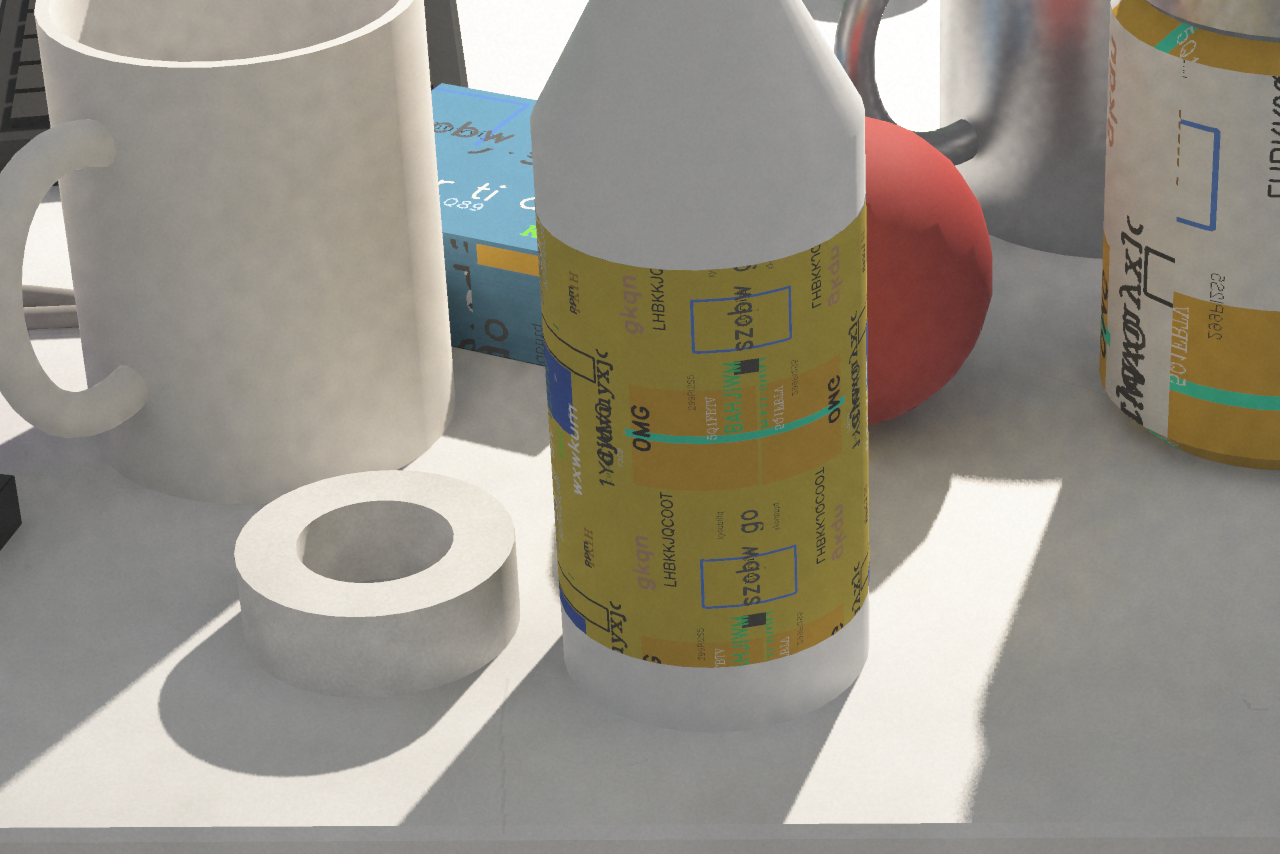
Query: distance from the spot at (229, 844) to the mug at (237, 241) in mm? Just the number.
Result: 137
Query: How much larger is the depth of the spot at (54, 311) than that of the mug at (237, 241) in mm? Just the number.
Result: 105
Query: Range to the spot at (1222, 231) in mm? Just the number.
Result: 683
Query: Which one is more in the foreground, the spot at (543, 520) or the spot at (229, 844)?
Result: spot at (229, 844)
Query: Is the spot at (157, 49) or is the spot at (244, 843) the farther one from the camera?
Result: spot at (157, 49)
Query: Depth estimate for the spot at (1272, 639), please. Give it in mm. Just the number.
Result: 655
Query: What's the straight distance from the spot at (1272, 639) over to the spot at (543, 520) in mm? Just the number.
Result: 157
